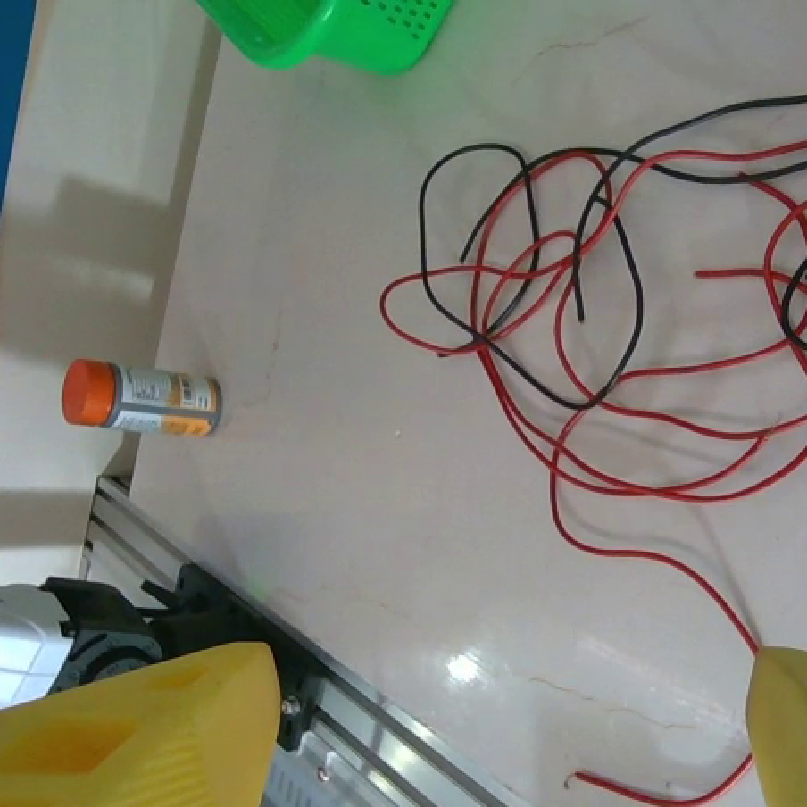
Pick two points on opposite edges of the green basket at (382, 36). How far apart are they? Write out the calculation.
Real size ≈ 13.1 cm
Edges: (227, 37), (432, 37)
Apparent size = 432 - 227 = 205 px
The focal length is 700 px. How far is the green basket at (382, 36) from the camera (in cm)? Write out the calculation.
Depth = focal length * real size / apparent size = 700 * 13.1 / 205 = 44.7 cm
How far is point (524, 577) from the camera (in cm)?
38.9
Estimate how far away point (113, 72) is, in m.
0.663
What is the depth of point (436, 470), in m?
0.437
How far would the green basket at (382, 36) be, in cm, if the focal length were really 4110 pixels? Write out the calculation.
Depth = focal length * real size / apparent size = 4110 * 13.1 / 205 = 262.6 cm
